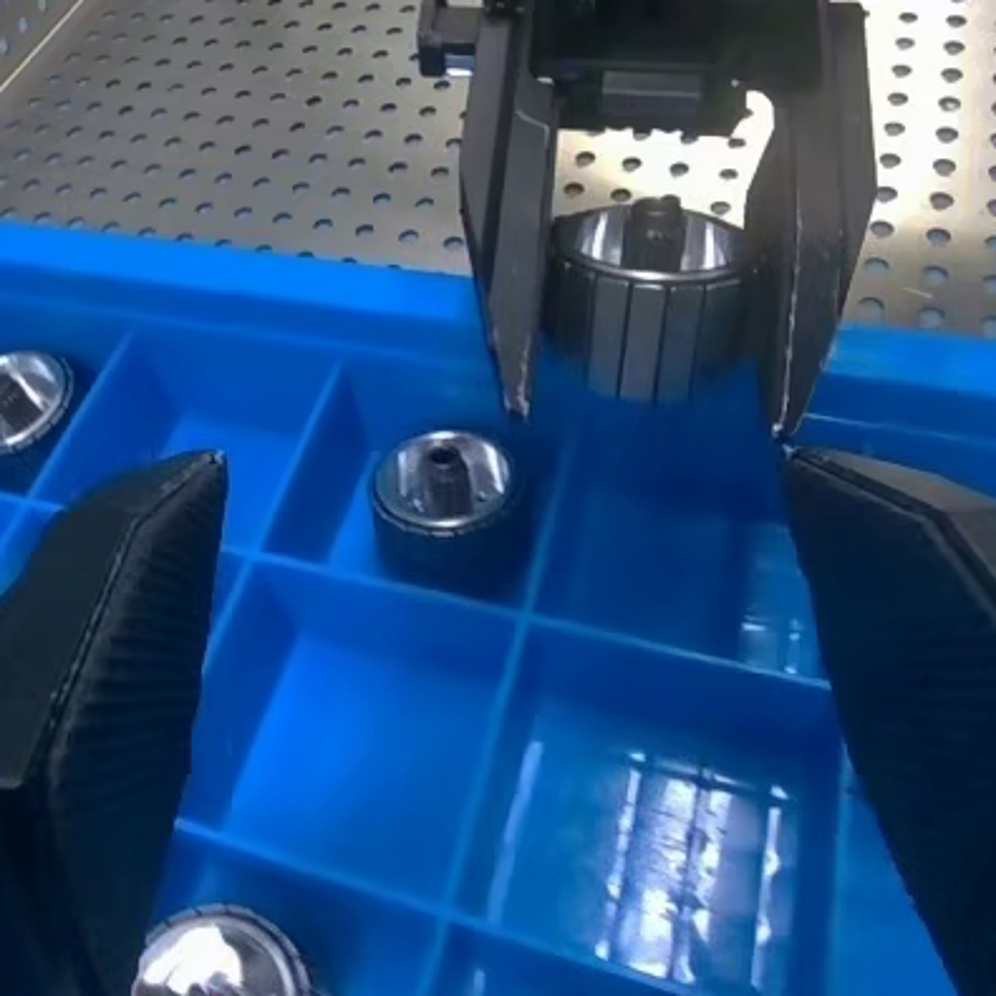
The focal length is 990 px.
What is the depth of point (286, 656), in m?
0.210
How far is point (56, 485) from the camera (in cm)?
22.3
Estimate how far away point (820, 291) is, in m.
0.155
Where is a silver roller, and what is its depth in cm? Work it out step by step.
Location: (649, 276)
Edges: (636, 399), (655, 201)
Apparent span = √((655 - 636)² + (399 - 201)²) = 199 px
True span ≈ 3.4 cm
Depth = focal length × true span / apparent span = 990 × 3.4 / 199 = 16.9 cm
